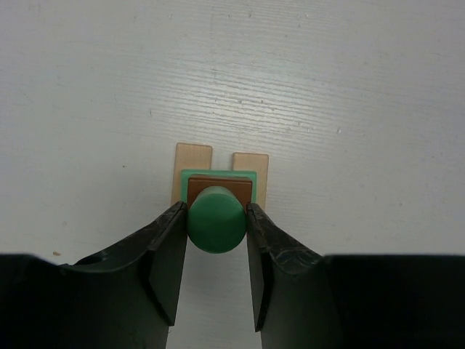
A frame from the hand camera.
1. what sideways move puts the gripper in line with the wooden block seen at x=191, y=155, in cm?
left: 2.5 cm
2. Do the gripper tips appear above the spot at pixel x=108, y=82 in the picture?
no
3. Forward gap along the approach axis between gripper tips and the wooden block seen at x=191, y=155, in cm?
8.3 cm
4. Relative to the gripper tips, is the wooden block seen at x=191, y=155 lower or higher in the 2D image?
higher
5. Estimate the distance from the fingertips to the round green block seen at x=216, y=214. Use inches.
0.5 in
